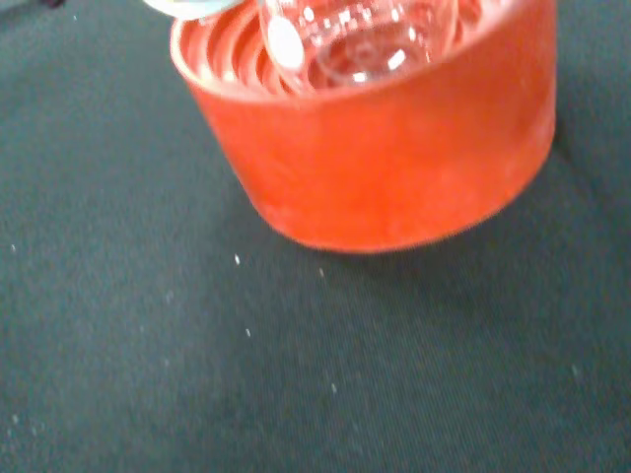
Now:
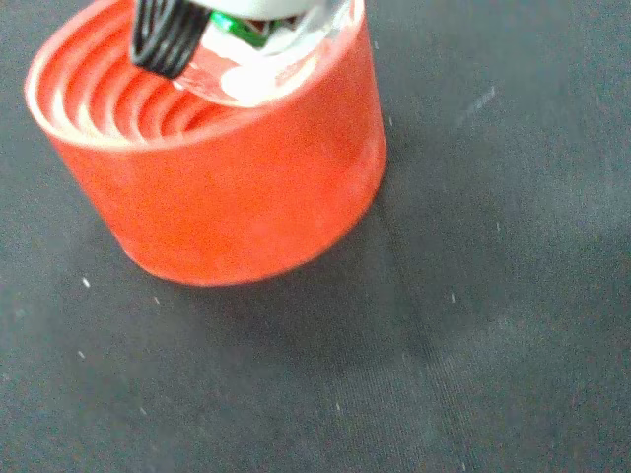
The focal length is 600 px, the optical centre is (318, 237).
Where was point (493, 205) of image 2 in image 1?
out of view
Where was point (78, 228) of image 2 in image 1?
[215, 205]
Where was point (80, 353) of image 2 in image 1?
[247, 331]
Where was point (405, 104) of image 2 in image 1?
[563, 49]
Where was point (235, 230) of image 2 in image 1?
[419, 183]
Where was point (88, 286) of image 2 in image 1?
[239, 263]
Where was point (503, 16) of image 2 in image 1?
out of view
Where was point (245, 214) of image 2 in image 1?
[433, 163]
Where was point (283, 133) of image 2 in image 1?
[487, 61]
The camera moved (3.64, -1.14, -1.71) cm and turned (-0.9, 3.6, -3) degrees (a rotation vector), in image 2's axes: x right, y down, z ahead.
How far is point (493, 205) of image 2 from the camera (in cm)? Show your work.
In image 1: out of view, so can't triangulate
Estimated depth ~ 16.9 cm
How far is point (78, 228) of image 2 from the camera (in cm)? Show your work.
In image 1: (215, 205)
Lens distortion: small
With the camera's turn undone = (215, 205) rotated by (0.9, -3.6, 3) degrees = (178, 189)
Parallax in x = 178 - 78 = 100 px
Pixels from centre = 178 - 318 = -140 px
Depth = (focal length * move right - pixels from centre * move ahead) / parallax = (600 * 3.64 - (-140) * (-1.71)) / 100 = (2184 - 239.4) / 100 = 1944.6 / 100 = 19.4 cm
